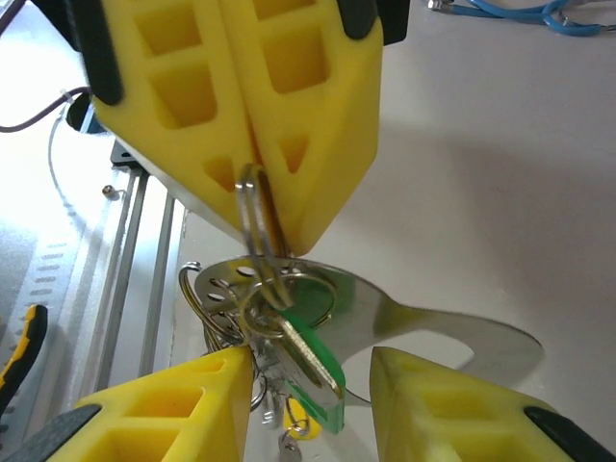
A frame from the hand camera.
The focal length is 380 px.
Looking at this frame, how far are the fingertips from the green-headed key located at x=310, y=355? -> 1.2cm, roughly.
